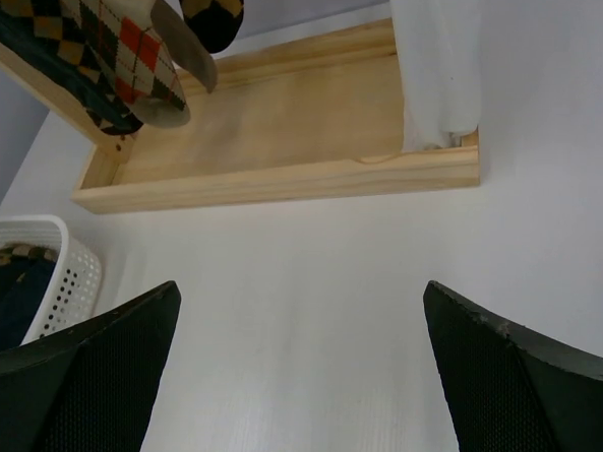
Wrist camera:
How far is the spot at pixel (42, 352) from where the picture was taken?
(A) 3.2 inches
(B) 1.3 inches
(C) 2.0 inches
(D) 0.8 inches
(A)
Tell me the distance from the viewpoint to the spot at pixel (439, 11).
(A) 5.6 inches
(B) 19.1 inches
(C) 10.3 inches
(D) 3.0 inches
(C)
Judging from the image, how far is the spot at pixel (273, 115) from the spot at pixel (583, 89)?
(A) 15.0 inches
(B) 3.2 inches
(C) 7.0 inches
(A)
Tell me how far it is between the spot at pixel (439, 11) and the spot at pixel (334, 236).
(A) 10.0 inches
(B) 5.5 inches
(C) 18.3 inches
(D) 33.3 inches
(A)
From where this photo was taken, how far away is the spot at pixel (160, 60)?
(A) 8.3 inches
(B) 14.5 inches
(B)
